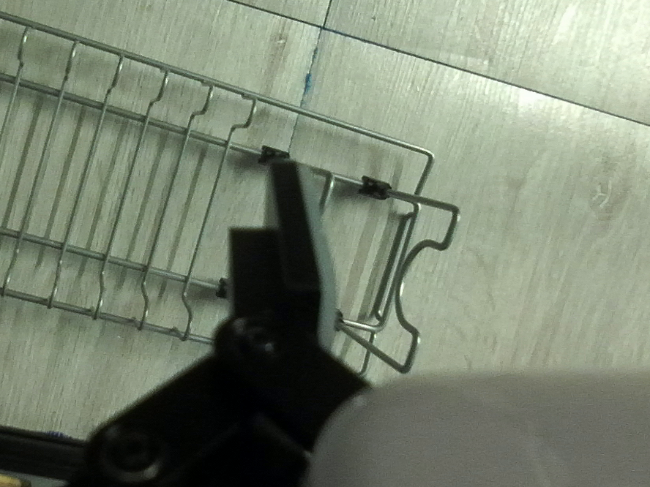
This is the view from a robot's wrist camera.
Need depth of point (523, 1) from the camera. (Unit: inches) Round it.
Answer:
21 inches
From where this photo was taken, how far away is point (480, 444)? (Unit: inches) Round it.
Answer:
3 inches
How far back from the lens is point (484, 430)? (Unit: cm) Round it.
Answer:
8 centimeters
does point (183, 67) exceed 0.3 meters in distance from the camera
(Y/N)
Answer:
Y
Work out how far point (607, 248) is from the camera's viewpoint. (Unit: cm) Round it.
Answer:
59 centimeters
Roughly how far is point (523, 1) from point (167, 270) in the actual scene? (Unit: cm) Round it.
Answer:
29 centimeters
